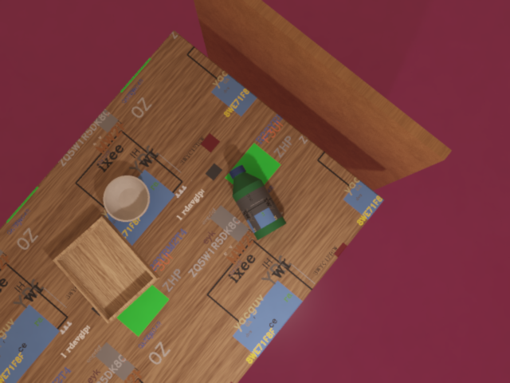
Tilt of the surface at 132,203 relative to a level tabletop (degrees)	0
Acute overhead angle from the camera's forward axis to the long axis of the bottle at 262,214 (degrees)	30
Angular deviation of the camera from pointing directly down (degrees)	6
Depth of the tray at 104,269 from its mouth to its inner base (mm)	26
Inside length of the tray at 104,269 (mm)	146
